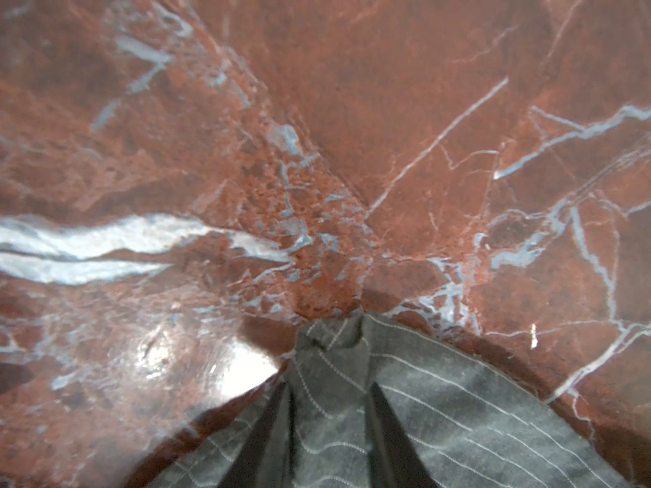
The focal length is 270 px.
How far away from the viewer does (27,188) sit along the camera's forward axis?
0.245 feet

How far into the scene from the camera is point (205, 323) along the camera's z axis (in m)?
0.093

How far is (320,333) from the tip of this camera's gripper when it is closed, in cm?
2.1

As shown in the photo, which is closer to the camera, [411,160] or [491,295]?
[411,160]

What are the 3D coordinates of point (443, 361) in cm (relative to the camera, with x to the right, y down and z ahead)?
(4.5, 4.2, 10.4)

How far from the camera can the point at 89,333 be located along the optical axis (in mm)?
88

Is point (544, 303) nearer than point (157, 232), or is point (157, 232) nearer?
point (157, 232)

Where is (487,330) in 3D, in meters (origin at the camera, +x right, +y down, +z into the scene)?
(0.067, 0.034, 0.114)

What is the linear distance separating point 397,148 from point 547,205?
6.4cm

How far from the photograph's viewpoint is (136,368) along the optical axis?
94mm

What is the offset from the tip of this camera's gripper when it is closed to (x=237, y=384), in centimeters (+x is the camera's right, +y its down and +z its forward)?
(-3.3, -0.2, 0.8)

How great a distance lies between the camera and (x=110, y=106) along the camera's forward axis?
0.237 feet

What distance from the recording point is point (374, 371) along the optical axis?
0.096 meters

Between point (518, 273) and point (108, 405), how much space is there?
159 mm

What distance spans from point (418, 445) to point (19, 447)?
0.468 ft

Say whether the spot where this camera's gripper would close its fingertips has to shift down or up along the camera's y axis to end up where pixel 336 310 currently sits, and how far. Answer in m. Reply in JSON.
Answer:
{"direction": "up", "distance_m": 0.028}

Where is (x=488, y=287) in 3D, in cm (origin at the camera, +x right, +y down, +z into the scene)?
(6.4, 1.6, 10.8)

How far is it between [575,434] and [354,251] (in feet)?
0.501

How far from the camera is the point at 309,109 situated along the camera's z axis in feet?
0.262

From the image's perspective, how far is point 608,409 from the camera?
0.466 ft

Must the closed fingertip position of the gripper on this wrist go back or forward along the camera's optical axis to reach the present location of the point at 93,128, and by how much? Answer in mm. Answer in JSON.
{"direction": "back", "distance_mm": 21}

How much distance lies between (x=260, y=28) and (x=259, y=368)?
3.97 inches

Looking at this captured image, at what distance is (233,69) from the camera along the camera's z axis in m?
0.074

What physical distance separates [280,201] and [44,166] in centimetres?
6.2

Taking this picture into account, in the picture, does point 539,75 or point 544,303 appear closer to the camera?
point 539,75
